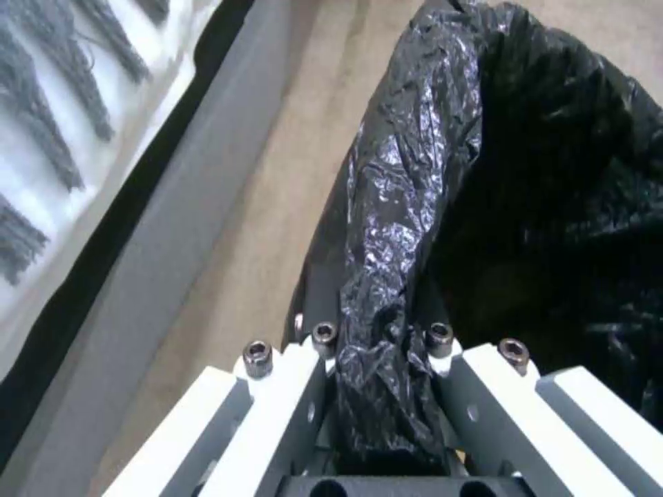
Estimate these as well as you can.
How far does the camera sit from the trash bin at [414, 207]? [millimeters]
107 mm.
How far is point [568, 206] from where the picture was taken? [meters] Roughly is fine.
0.19 m.
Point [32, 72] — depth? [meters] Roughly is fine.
0.26 m.
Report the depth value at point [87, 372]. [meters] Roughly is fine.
0.43 m.
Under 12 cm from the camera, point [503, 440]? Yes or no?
Yes.
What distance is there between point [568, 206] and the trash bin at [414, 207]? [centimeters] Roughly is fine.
14 cm.
